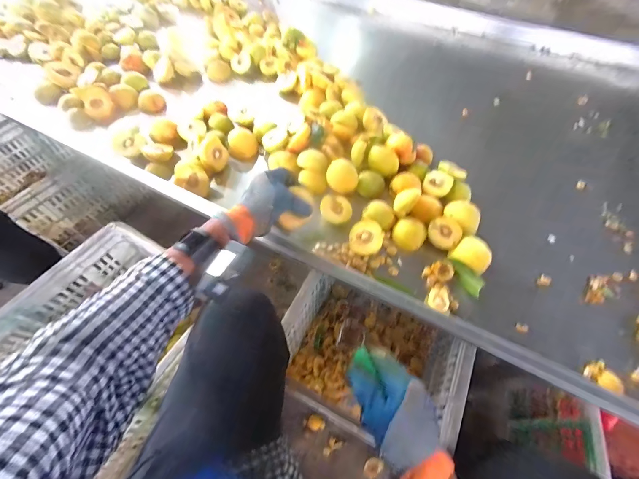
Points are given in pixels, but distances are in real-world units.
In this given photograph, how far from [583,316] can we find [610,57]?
0.898 meters

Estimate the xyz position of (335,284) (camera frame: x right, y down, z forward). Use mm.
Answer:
(51, 138, 888)

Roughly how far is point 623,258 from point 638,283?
5.3 centimetres

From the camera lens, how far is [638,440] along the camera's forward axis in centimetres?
59.1

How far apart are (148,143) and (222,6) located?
25.34 inches

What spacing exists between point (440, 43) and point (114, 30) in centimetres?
102.4

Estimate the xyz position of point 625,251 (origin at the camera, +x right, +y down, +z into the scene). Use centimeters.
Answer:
(55.4, 2.2, 52.5)

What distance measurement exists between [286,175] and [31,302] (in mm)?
602

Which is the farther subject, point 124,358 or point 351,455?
point 351,455

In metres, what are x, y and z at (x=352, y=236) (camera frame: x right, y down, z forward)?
(0.057, -0.005, 0.498)

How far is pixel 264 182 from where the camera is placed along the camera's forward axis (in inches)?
15.71

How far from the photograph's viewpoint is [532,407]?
655 mm

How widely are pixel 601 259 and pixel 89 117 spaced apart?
3.556ft

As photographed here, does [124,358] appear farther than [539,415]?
No

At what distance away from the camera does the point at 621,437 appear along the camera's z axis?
0.622m

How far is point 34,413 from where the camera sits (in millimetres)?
189

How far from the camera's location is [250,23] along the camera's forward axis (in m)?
0.893

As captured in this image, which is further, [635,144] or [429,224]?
[635,144]

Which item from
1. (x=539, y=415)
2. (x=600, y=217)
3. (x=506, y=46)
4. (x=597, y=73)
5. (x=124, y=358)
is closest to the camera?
(x=124, y=358)

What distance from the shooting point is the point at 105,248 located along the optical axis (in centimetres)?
67.9

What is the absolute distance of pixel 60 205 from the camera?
2.652 ft

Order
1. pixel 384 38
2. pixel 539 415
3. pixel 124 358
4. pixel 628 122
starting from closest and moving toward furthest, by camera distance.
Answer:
1. pixel 124 358
2. pixel 539 415
3. pixel 628 122
4. pixel 384 38

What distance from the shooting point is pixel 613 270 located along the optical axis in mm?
502
